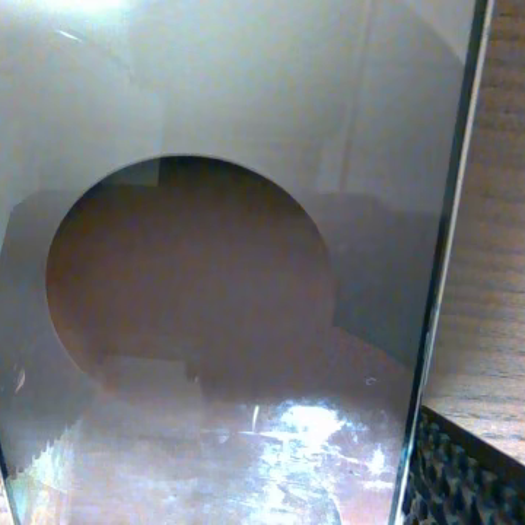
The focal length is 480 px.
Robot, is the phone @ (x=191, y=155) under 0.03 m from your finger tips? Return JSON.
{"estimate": false}
